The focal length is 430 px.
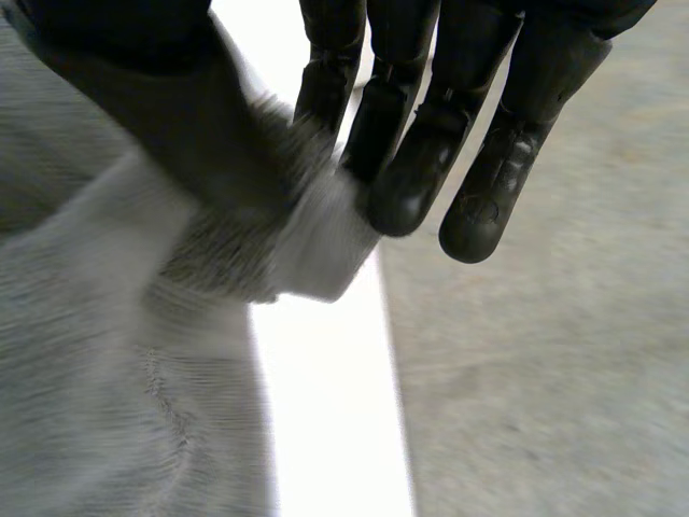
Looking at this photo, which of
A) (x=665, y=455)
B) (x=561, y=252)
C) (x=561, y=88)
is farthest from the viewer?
(x=561, y=252)

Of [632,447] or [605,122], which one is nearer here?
[632,447]

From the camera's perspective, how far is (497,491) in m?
0.551

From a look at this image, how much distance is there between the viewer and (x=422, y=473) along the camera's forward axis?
0.593m

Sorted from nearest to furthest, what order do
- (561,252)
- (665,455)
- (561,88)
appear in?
(561,88)
(665,455)
(561,252)

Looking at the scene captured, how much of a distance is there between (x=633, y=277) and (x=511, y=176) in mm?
586

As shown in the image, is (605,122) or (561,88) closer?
(561,88)

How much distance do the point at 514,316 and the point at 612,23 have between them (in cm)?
58.1

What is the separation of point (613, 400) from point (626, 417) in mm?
23

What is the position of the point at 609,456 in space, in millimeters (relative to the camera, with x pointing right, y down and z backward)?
(331, 248, -517)

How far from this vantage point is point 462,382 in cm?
61.3

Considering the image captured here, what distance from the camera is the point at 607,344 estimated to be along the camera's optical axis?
0.557 metres

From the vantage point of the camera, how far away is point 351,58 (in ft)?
0.462

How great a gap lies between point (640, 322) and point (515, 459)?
9.57 inches

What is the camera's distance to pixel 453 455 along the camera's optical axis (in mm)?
586

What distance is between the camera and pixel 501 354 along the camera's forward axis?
605mm

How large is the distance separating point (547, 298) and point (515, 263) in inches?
2.72

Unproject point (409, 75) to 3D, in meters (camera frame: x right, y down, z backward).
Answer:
(0.022, -0.057, -0.136)

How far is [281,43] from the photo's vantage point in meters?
0.530

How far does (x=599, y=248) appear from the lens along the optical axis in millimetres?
599

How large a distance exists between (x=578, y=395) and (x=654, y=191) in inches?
12.15

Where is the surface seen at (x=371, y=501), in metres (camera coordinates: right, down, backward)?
(0.033, 0.258, -0.441)

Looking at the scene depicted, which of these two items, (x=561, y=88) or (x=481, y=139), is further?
(x=481, y=139)
